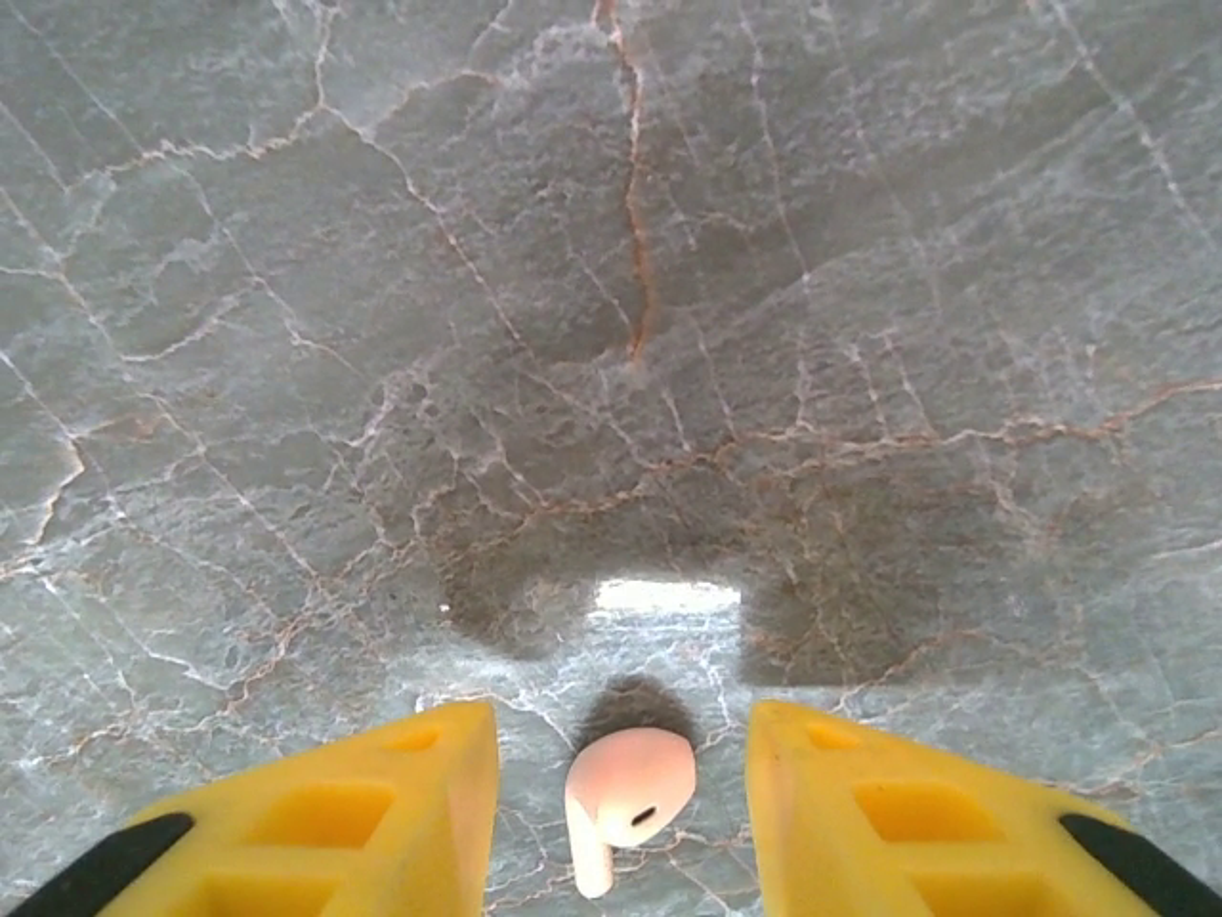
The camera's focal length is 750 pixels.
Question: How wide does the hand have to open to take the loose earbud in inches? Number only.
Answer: 0.6

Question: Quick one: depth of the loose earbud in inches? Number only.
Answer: 3.9

